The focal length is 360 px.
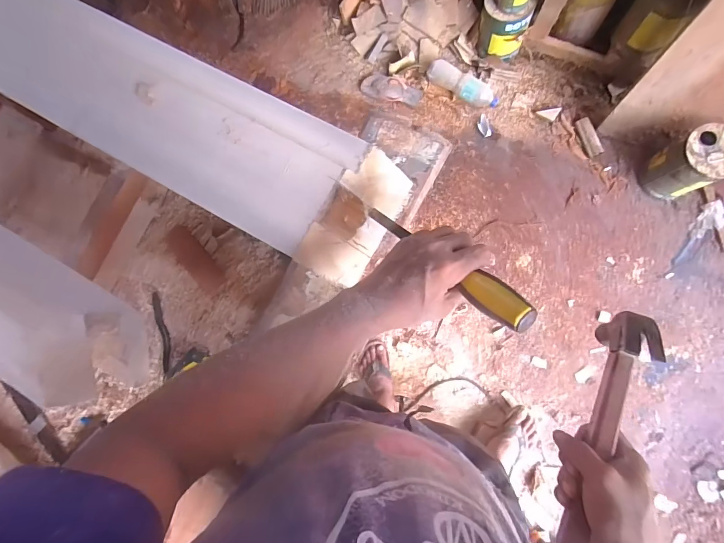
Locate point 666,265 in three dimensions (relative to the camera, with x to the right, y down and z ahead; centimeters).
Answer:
(108.5, -2.3, 128.1)

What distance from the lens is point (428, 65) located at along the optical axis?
1.431 metres

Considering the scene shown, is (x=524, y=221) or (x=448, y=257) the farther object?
(x=524, y=221)

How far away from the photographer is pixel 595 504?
33.2cm

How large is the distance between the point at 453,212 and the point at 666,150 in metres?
0.706

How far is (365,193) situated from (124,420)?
0.341m

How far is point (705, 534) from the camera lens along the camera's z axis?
3.773ft

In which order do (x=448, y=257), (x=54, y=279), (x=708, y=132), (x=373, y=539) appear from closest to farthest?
(x=373, y=539), (x=448, y=257), (x=54, y=279), (x=708, y=132)

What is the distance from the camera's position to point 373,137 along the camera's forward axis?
1.718 ft

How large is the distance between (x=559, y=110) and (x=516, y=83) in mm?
196

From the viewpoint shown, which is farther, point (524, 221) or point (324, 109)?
point (324, 109)

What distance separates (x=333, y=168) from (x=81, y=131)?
1.122ft

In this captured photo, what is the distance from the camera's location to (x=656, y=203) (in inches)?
50.81

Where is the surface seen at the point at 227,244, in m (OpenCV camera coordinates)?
(-0.202, -0.041, 0.540)

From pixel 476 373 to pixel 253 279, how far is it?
98.7 centimetres

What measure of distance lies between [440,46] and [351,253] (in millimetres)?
1337

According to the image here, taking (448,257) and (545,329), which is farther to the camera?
(545,329)

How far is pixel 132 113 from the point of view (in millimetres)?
476

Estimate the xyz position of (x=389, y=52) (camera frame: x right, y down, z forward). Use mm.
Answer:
(111, -878, 1441)

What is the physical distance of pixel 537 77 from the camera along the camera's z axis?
4.599 feet

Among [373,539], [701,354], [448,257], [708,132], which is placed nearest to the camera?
[373,539]

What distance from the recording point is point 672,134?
124.6cm

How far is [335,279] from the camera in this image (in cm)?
47.0
